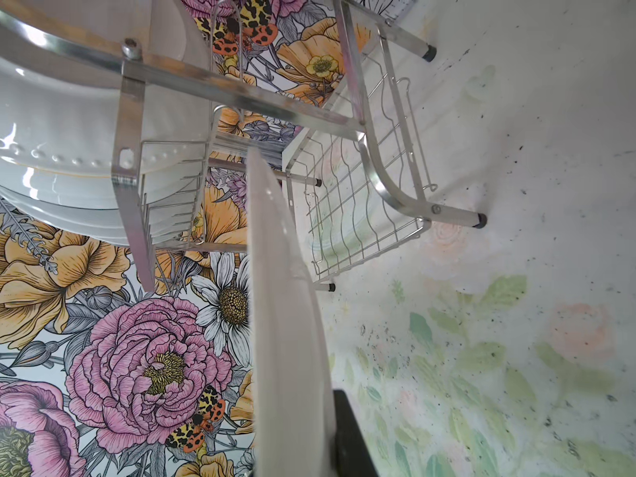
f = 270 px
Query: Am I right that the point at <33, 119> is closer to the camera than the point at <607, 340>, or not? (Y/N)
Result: Y
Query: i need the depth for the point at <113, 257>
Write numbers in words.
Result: twenty-six inches
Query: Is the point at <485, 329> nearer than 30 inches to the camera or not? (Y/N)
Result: Y
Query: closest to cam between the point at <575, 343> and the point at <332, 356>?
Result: the point at <575, 343>
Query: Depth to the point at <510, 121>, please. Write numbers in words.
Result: eleven inches
